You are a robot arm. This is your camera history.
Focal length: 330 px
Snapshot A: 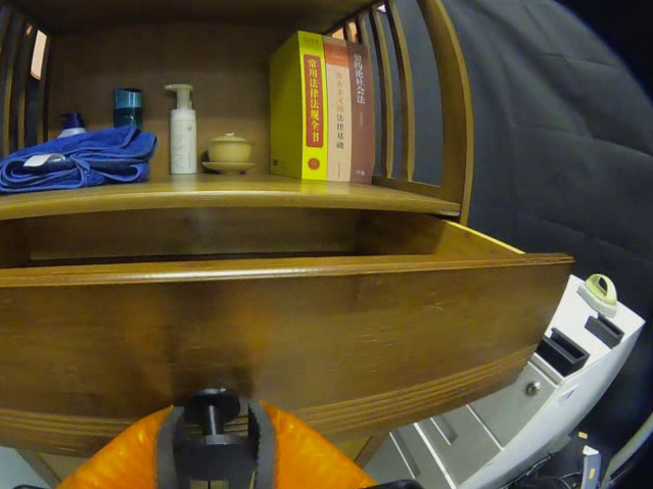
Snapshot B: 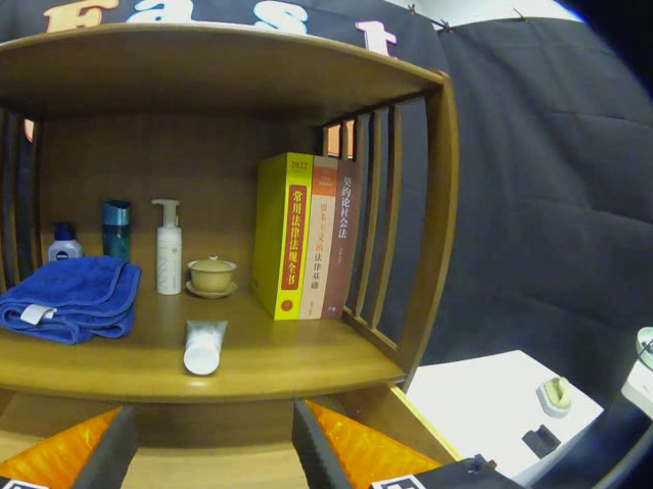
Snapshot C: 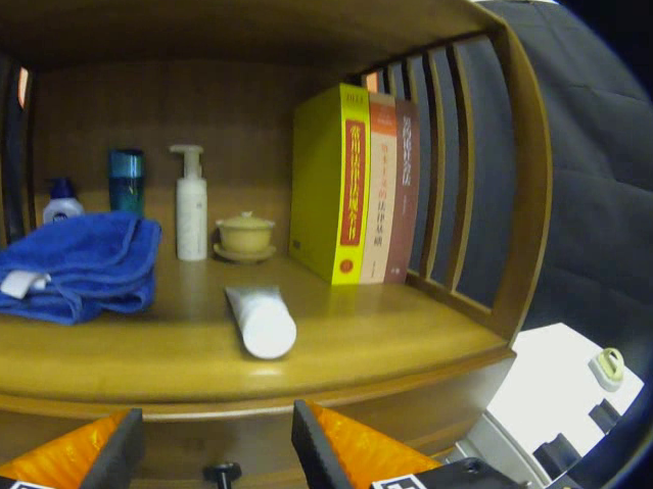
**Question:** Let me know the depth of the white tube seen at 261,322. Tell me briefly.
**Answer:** Looks like 21.4 cm.

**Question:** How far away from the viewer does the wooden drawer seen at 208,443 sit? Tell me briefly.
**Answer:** Close to 15.6 cm.

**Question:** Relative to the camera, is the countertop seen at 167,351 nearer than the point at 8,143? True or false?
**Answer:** True.

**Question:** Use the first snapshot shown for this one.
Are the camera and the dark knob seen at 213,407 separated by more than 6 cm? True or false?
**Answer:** True.

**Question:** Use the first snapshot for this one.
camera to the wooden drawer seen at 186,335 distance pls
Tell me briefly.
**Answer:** 11.7 cm from the camera.

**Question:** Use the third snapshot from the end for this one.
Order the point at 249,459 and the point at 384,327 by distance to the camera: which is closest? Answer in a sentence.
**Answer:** It's the point at 249,459.

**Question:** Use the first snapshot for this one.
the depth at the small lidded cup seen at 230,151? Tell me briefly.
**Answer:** Roughly 49.9 cm.

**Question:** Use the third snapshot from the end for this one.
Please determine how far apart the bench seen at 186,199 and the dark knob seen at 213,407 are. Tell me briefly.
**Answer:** 17.4 cm or so.

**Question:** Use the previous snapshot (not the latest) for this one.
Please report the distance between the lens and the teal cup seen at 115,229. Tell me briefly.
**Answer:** About 48.0 cm from the camera.

